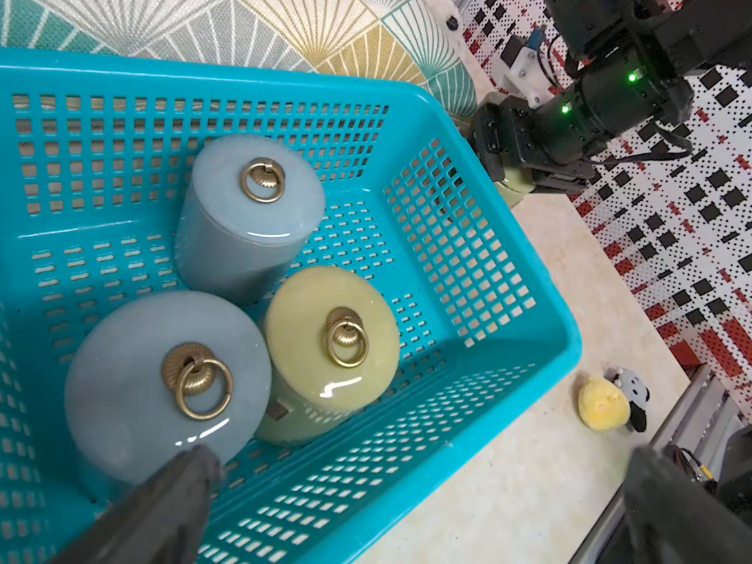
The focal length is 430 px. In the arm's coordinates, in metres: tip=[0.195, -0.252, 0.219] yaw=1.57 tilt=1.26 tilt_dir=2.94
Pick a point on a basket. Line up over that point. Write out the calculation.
Basket: pixel (9, 178)
Spot straight below the gripper: (234, 552)
Offset right in the picture ≈ -0.157 m
Offset up in the picture ≈ 0.149 m
Picture right, in the arm's axes = (cos(yaw), sin(yaw)) = (cos(1.57), sin(1.57)) = (0.001, 1.000)
Picture up, in the arm's axes = (-sin(yaw), cos(yaw)) = (-1.000, 0.001)
Move = offset right · picture right + offset up · picture up = -0.157 · (0.001, 1.000) + 0.149 · (-1.000, 0.001) = (-0.149, -0.157) m
New position = tip + move = (0.195, -0.252) + (-0.149, -0.157) = (0.046, -0.409) m
Length of the move = √((-0.149)² + (-0.157)²) = 0.216 m
Lined up already (within 0.02 m)? 0.216 ≥ 0.02, so no
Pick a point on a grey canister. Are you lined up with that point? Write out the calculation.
Grey canister: pixel (254, 205)
Spot straight below the gripper: (234, 552)
Offset right in the picture ≈ -0.037 m, after correcting for the viewing angle (in raw pixels, the point is right of the landing spot)
Offset up in the picture ≈ 0.149 m
Picture right, in the arm's axes = (cos(yaw), sin(yaw)) = (cos(1.57), sin(1.57)) = (0.001, 1.000)
Picture up, in the arm's axes = (-sin(yaw), cos(yaw)) = (-1.000, 0.001)
Move = offset right · picture right + offset up · picture up = -0.037 · (0.001, 1.000) + 0.149 · (-1.000, 0.001) = (-0.149, -0.037) m
New position = tip + move = (0.195, -0.252) + (-0.149, -0.037) = (0.046, -0.289) m
Length of the move = √((-0.149)² + (-0.037)²) = 0.154 m
Lined up (within 0.02 m)? 0.154 ≥ 0.02, so no
